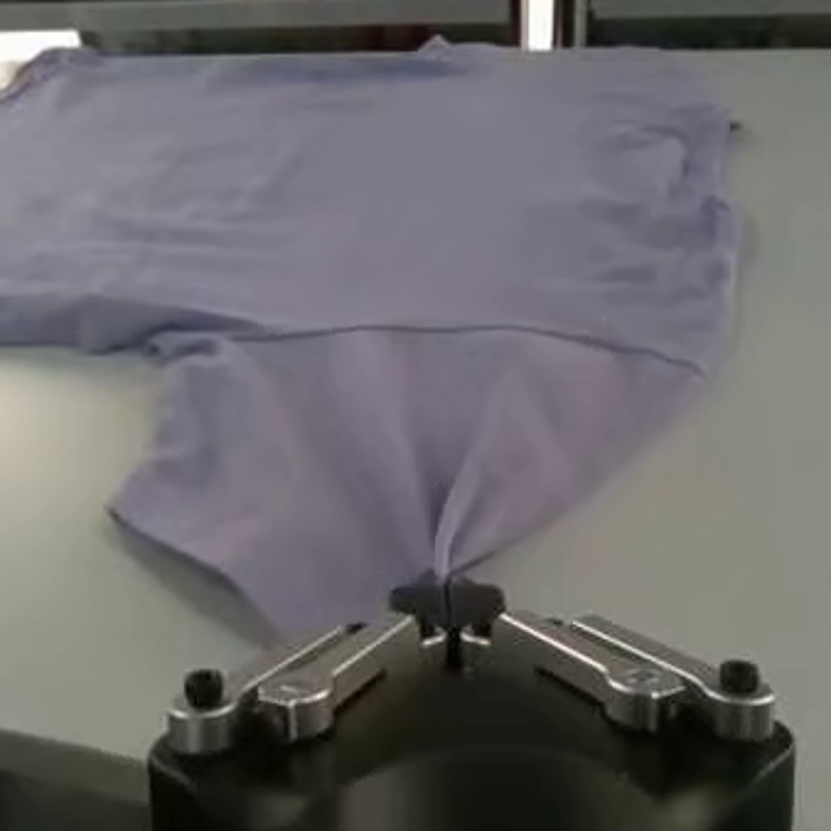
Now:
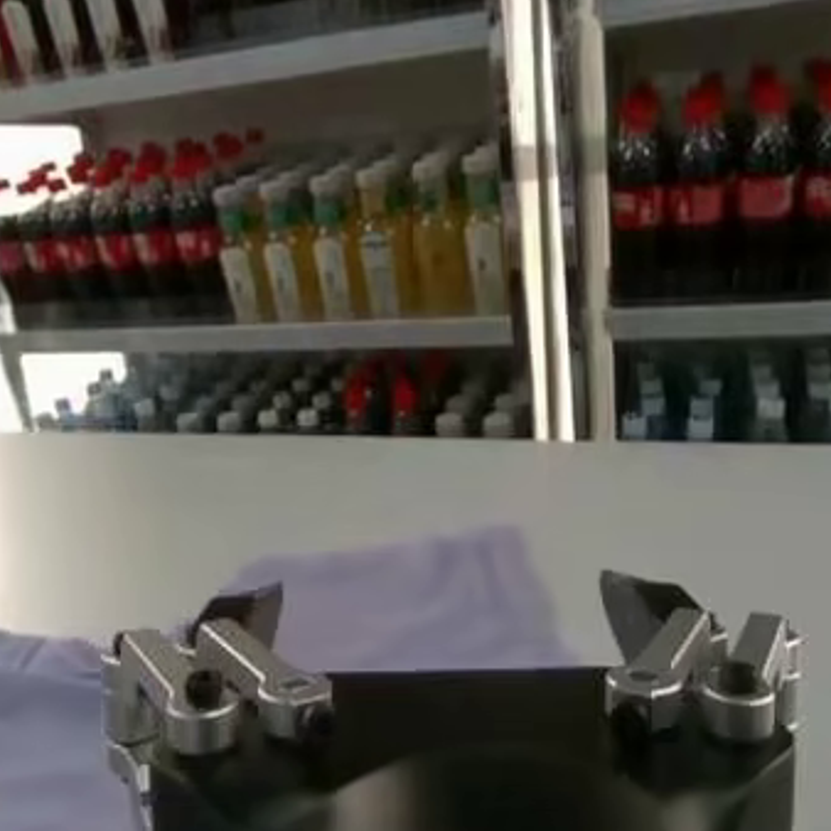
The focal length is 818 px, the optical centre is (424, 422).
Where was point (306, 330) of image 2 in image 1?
[296, 4]
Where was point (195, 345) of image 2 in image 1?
[179, 20]
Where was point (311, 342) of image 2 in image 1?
[300, 18]
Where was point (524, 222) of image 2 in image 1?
out of view
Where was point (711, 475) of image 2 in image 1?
[719, 70]
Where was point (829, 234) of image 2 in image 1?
out of view
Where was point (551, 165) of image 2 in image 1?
out of view
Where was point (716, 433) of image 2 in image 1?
hidden
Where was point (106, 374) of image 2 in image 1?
hidden
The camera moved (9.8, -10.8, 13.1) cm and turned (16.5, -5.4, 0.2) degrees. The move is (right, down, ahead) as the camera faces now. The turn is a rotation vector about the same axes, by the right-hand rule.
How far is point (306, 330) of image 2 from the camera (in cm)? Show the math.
Same point in image 1: (296, 4)
Lens distortion: small
Without the rotation = (296, 4) rotated by (-16.5, 5.4, -0.2) degrees = (382, 272)
Shift in x = 382 - 306 = 76 px
Pixels from centre = 382 - 424 = -42 px
Depth = (focal length * move right - pixels from centre * move ahead) / shift = (818 * 9.8 - (-42) * 13.1) / 76 = (8016.4 - (-550.2)) / 76 = 8566.6 / 76 = 112.7 cm
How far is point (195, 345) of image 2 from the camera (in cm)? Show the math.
Same point in image 1: (179, 20)
Lens distortion: small
Without the rotation = (179, 20) rotated by (-16.5, 5.4, -0.2) degrees = (278, 289)
Shift in x = 278 - 195 = 83 px
Pixels from centre = 278 - 424 = -146 px
Depth = (focal length * move right - pixels from centre * move ahead) / shift = (818 * 9.8 - (-146) * 13.1) / 83 = (8016.4 - (-1912.6)) / 83 = 9929 / 83 = 119.6 cm
